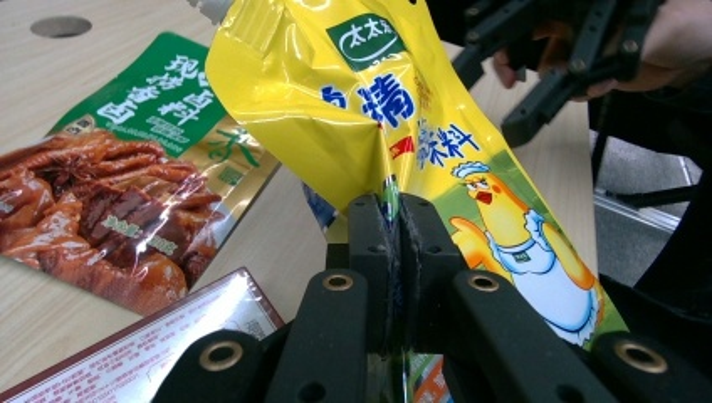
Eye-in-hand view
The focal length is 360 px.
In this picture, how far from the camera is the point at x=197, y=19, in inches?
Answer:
15.9
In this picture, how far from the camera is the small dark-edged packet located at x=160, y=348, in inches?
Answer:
6.0
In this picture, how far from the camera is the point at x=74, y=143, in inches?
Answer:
9.4
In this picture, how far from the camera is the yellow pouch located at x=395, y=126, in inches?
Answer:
4.9
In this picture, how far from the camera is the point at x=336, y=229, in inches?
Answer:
5.4
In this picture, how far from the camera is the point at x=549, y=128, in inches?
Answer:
14.2
